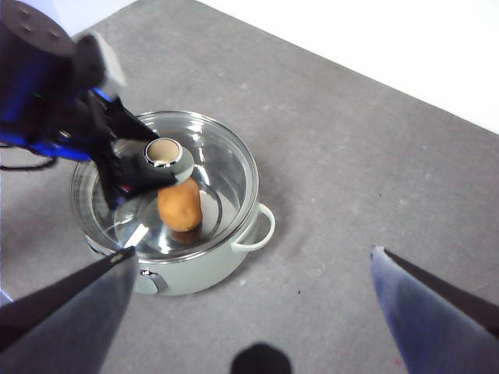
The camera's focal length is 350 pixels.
the potato distance from fingertips	14.6 inches
